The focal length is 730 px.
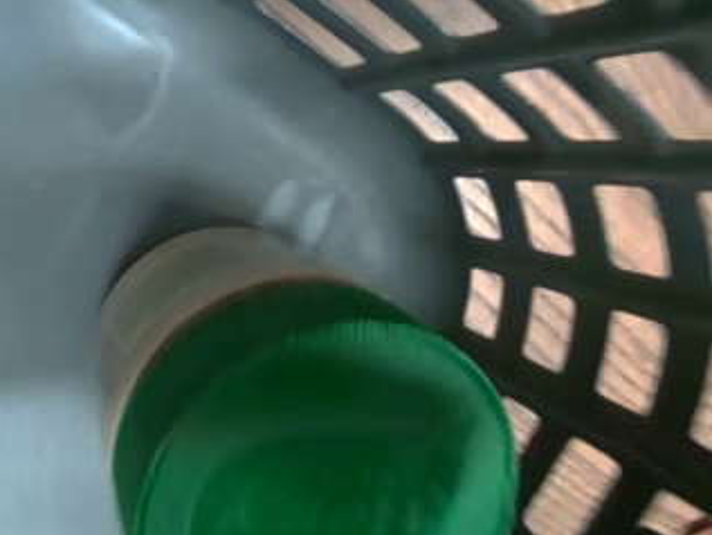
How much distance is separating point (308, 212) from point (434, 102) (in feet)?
0.16

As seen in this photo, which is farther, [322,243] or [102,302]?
[322,243]

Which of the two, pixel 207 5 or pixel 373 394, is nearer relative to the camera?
pixel 373 394

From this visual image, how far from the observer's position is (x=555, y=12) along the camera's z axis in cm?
10.5

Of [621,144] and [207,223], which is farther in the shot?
[207,223]

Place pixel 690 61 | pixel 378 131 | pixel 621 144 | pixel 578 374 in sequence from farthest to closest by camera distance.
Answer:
pixel 378 131 → pixel 578 374 → pixel 621 144 → pixel 690 61

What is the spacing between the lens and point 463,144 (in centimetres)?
16.9

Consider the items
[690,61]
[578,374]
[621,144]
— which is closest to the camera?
[690,61]

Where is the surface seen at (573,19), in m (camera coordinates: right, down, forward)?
(0.029, -0.034, 0.104)

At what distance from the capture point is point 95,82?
16.4 centimetres

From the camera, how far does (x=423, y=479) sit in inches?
4.50

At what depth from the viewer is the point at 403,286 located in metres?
0.21

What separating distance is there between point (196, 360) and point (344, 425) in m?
0.02

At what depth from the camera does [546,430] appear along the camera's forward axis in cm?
16.6

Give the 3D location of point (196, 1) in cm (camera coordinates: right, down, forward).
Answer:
(-3.6, -5.9, 16.3)

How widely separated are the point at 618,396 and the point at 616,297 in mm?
20

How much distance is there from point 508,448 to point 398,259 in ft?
0.29

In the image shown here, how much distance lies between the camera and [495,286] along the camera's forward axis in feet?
0.61

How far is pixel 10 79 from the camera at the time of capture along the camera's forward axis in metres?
0.16

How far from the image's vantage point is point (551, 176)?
154 mm

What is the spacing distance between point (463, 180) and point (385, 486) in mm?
91

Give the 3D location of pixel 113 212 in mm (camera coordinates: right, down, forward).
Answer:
(-59, -13, 172)

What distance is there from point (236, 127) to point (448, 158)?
52mm
